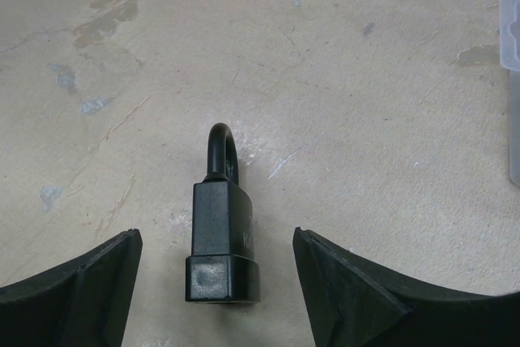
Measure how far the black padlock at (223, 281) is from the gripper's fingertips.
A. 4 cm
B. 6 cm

A.

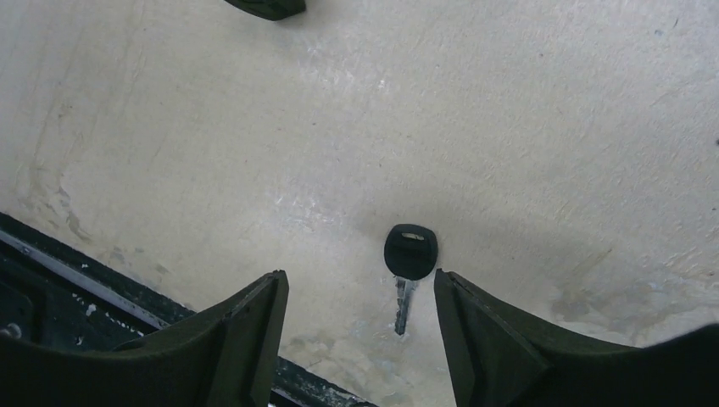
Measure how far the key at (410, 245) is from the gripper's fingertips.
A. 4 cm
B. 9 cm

A.

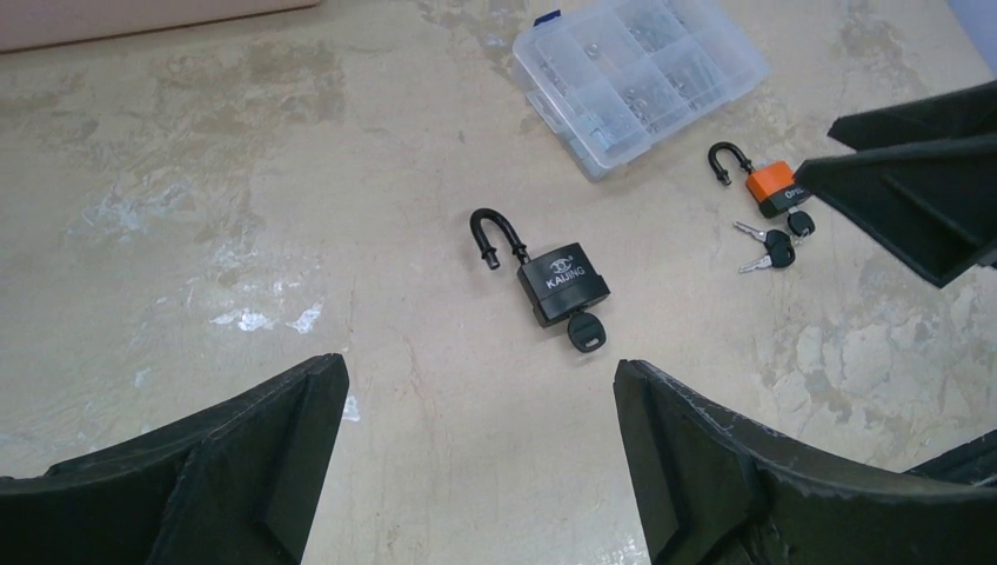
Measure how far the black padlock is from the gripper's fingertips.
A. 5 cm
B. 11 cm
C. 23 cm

C.

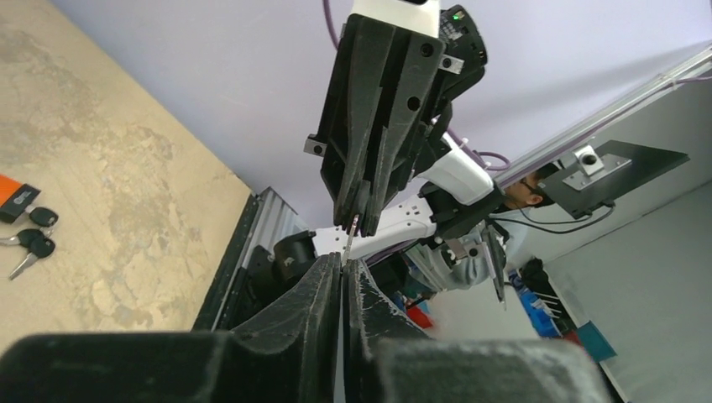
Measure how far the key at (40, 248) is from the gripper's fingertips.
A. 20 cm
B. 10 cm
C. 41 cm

C.

